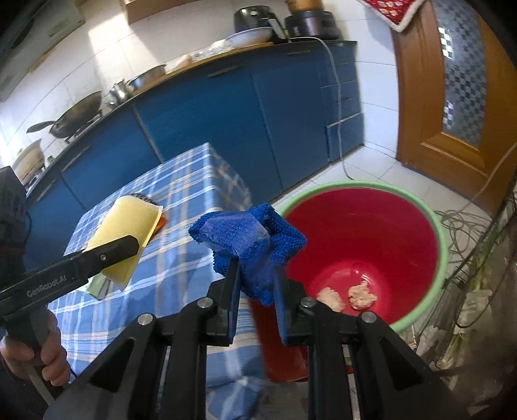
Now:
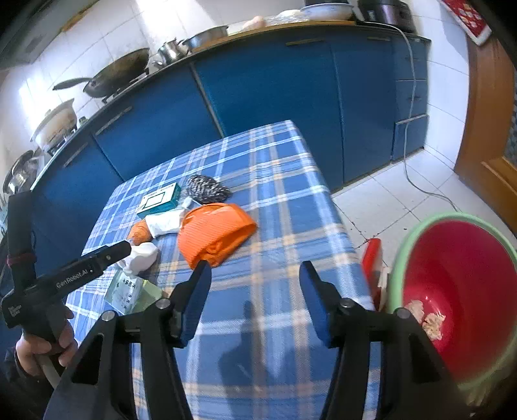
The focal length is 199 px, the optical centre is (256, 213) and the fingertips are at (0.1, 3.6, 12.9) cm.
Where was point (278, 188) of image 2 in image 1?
[185, 193]
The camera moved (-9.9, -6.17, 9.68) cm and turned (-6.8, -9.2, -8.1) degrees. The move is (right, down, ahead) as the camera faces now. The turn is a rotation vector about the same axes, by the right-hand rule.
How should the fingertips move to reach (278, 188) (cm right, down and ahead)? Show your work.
In image 1: (185, 193)
Lens distortion: too large to triangulate
Depth ≈ 27.6 cm
Right of the camera = (x − centre x) × depth ÷ focal length = (278 − 256) × 27.6 ÷ 199 = 3.1 cm
Down from the camera = (y − centre y) × depth ÷ focal length = (188 − 213) × 27.6 ÷ 199 = -3.5 cm
Offset = (right, down, depth) − fingertips = (3.1, -3.5, 27.6) − (0.1, 3.6, 12.9) = (3.0, -7.1, 14.7) cm
Is that point where the fingertips would close? no
